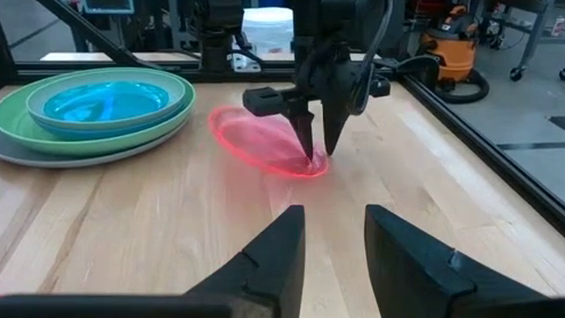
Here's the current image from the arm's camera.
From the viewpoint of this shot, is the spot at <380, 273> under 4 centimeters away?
nope
